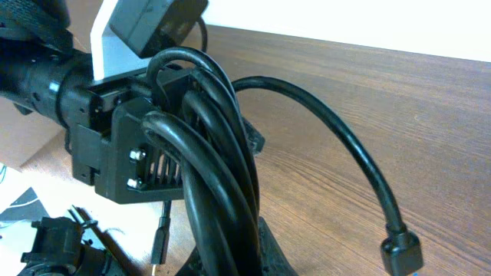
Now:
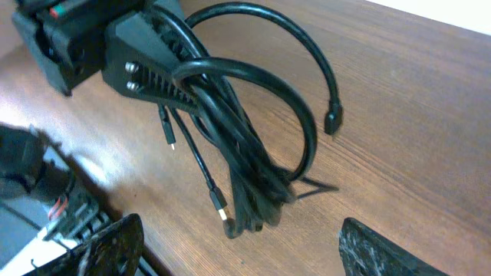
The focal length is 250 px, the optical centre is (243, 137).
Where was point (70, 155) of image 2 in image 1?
[106, 231]
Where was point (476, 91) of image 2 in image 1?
out of view
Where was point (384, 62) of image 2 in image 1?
[405, 107]
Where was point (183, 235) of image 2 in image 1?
out of view
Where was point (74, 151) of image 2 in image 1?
[110, 228]
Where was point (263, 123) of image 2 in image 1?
[288, 184]
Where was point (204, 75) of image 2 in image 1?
moved
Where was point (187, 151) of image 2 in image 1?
hidden
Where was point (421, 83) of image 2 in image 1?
[449, 124]
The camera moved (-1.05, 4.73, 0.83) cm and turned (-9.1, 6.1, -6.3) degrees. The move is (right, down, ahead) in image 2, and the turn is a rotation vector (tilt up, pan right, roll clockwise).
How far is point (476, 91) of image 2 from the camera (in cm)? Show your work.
Match in image 1: out of view, so can't triangulate
Estimated depth ≈ 45.2 cm
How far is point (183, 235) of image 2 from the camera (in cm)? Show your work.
Match in image 1: out of view, so can't triangulate
Estimated depth ≈ 39.9 cm
